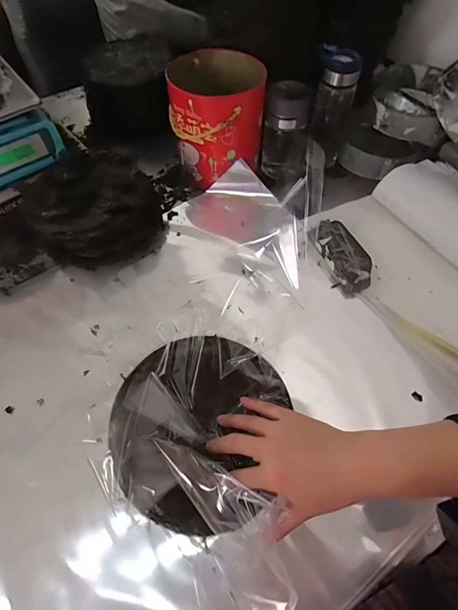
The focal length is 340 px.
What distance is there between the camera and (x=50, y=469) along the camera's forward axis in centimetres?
41.7

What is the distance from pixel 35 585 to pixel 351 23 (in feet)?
3.545

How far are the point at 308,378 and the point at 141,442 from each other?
0.264 metres

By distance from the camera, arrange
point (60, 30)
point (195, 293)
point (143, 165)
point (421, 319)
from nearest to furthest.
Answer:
point (195, 293), point (421, 319), point (143, 165), point (60, 30)

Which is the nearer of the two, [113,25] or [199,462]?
[199,462]

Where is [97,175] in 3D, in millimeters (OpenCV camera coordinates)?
(-214, -210, 556)

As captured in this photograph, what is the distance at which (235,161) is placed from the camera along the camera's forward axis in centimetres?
65.0

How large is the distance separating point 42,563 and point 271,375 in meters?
0.324

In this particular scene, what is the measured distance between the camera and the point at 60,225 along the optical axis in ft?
1.722

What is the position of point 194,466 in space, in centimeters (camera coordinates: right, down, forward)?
(-3.3, 15.4, 32.2)

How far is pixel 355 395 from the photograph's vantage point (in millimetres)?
474

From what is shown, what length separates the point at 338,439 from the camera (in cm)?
31.4

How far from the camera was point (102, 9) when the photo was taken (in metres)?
1.037

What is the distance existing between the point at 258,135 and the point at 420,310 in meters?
0.436

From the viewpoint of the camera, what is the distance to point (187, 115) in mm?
586

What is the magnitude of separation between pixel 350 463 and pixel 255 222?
502mm

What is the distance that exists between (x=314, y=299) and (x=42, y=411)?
1.362 ft

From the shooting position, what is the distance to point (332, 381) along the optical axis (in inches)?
19.09

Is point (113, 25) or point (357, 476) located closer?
point (357, 476)

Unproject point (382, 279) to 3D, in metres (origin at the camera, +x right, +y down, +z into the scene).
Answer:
(0.255, -0.042, 0.568)

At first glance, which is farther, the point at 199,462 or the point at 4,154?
the point at 4,154

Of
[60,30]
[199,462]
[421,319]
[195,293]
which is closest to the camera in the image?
[199,462]

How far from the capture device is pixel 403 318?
518 millimetres
